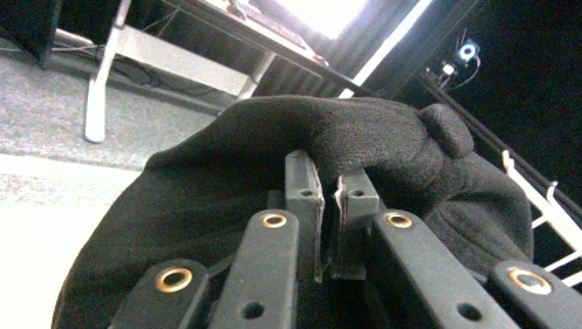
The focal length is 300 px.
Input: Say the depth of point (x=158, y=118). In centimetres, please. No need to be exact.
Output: 162 cm
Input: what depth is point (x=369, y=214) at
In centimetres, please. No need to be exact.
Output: 8 cm
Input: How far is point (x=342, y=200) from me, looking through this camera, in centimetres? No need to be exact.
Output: 8 cm
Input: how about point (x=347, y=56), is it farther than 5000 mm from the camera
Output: No
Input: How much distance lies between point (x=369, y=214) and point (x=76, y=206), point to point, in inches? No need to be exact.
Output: 49 in
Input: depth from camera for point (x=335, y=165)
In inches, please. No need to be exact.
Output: 4 in
